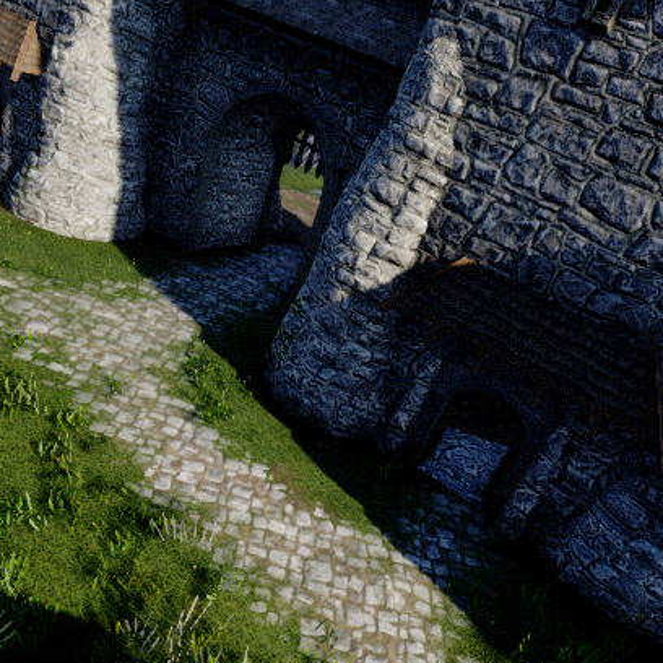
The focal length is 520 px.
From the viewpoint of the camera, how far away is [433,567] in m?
10.3

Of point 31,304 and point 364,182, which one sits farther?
point 31,304

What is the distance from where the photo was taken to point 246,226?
2216 cm

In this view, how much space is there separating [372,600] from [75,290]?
37.6 ft

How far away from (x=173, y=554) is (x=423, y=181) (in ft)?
28.4

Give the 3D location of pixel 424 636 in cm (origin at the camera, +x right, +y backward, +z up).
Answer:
(165, -901, -527)

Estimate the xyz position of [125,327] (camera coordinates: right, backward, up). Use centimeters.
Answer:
(-544, -1429, 12)

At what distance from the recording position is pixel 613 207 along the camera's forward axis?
9475 mm

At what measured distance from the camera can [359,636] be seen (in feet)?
28.4

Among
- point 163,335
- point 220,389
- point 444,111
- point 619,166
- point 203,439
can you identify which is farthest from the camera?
point 163,335

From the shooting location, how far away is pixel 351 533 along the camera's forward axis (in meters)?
10.4

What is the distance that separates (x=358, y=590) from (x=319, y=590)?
29.1 inches

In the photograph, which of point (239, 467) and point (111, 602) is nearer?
point (111, 602)

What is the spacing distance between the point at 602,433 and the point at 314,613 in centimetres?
668

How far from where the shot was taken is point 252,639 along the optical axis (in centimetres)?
805

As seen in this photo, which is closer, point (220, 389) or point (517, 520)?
point (517, 520)

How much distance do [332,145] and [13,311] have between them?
9.70 metres

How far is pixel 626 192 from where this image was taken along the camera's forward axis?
9.31 m

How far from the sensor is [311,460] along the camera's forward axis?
12.0 meters

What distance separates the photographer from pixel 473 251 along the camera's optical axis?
1106 centimetres

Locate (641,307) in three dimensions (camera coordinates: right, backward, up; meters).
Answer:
(5.97, -9.62, 0.46)

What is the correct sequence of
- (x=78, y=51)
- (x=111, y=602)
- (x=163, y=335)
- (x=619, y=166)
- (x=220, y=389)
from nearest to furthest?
(x=111, y=602)
(x=619, y=166)
(x=220, y=389)
(x=163, y=335)
(x=78, y=51)

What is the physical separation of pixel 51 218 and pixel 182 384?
28.7ft
